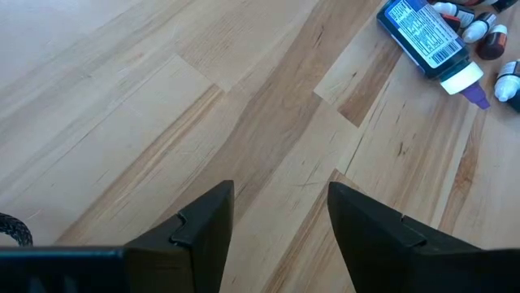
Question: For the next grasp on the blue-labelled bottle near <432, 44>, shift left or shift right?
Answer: right

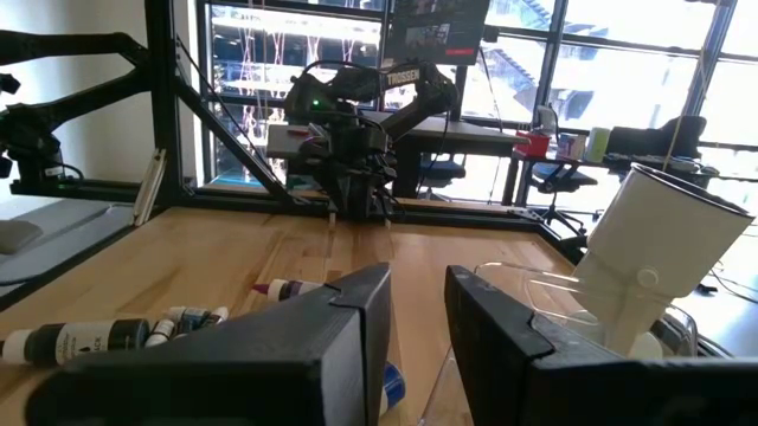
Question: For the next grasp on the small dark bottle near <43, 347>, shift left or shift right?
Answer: left

